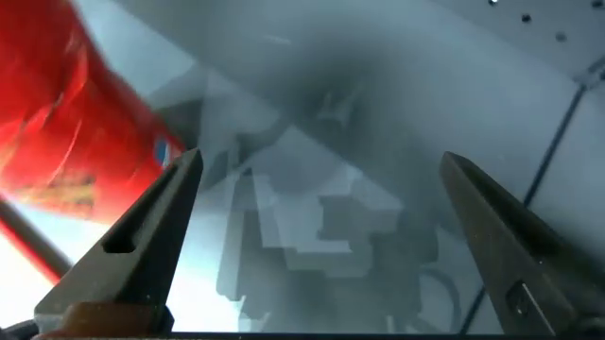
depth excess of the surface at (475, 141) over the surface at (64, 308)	15.2 centimetres.
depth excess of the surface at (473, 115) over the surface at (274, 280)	5.6 centimetres.
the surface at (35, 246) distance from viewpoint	16.5 centimetres.
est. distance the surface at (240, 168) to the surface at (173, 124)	5.4 centimetres.
